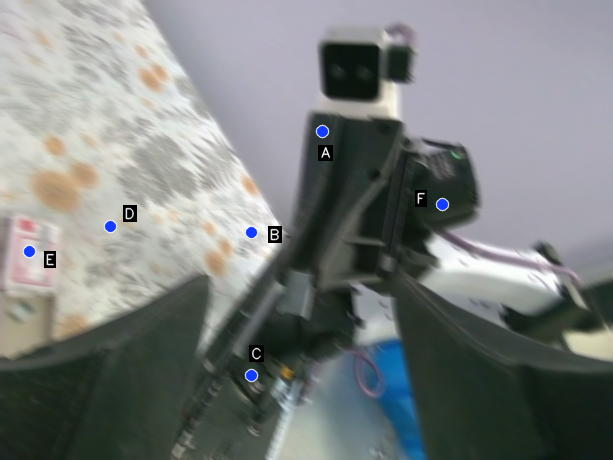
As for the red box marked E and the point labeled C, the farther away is the point labeled C.
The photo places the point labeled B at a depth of 647 millimeters.
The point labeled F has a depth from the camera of 303 millimeters.
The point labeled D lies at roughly 410 millimeters from the camera.
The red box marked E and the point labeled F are 350 millimeters apart.
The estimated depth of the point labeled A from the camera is 235 millimeters.
